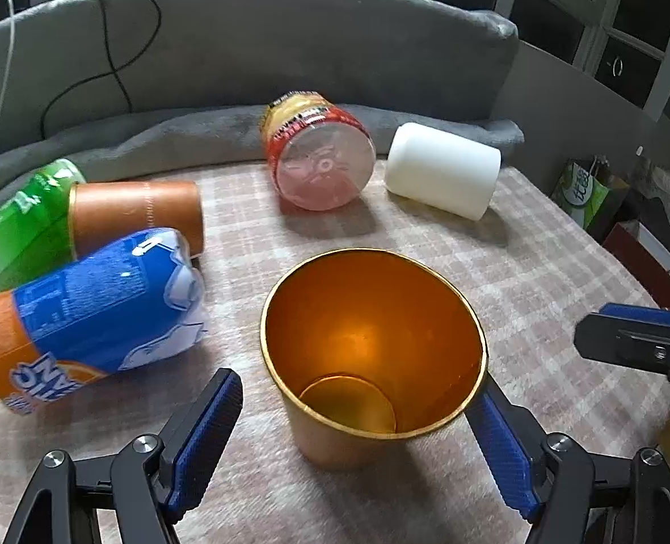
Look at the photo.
**Which is the more distant of the spot at pixel x=367, y=259 and the spot at pixel x=421, y=242?**
spot at pixel x=421, y=242

**Is the spot at pixel x=219, y=184 more remote from the camera than the spot at pixel x=475, y=374?**
Yes

**Find which of the spot at pixel x=636, y=394 and the spot at pixel x=156, y=38 lies farther from the camera.**
spot at pixel x=156, y=38

**How far apart are the spot at pixel x=367, y=259 and the spot at pixel x=219, y=184 in real space, point to point in millimetres? Leave out the unit.**
214

**Can you tell how far the spot at pixel x=159, y=46 is from the camera in millimetres? Leave out the unit.**
246

**How far apart are the spot at pixel x=475, y=374 and the spot at pixel x=159, y=46 in real space, point to point in millimetres? Leave out the unit.**
353

**Please determine how far apart the spot at pixel x=636, y=394 and the spot at pixel x=421, y=242 are. Use millimetres. Leave out the unit.**
223

